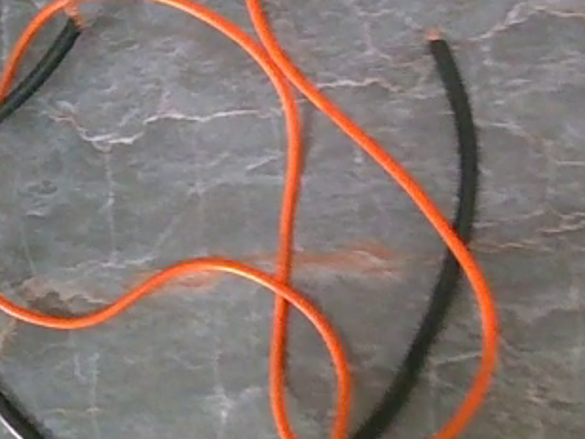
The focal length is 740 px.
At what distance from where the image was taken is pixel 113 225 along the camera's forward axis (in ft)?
0.486

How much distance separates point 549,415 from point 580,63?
0.194 feet

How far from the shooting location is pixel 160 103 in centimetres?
14.7

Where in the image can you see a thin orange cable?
(291, 244)

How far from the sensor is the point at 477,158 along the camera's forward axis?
0.126 meters

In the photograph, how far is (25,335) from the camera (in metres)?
0.152

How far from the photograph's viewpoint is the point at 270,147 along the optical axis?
0.139 m

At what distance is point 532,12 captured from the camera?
127 millimetres

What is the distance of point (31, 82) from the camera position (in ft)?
0.498

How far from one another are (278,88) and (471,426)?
6.8cm

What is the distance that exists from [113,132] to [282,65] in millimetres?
37

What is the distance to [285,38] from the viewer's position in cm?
14.0

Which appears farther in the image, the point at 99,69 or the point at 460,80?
the point at 99,69

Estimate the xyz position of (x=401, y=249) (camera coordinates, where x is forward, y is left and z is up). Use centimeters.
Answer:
(13.1, -1.9, -0.5)

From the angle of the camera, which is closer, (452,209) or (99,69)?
(452,209)

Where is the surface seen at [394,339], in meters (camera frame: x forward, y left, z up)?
(0.131, -0.018, -0.021)

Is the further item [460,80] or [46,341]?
[46,341]
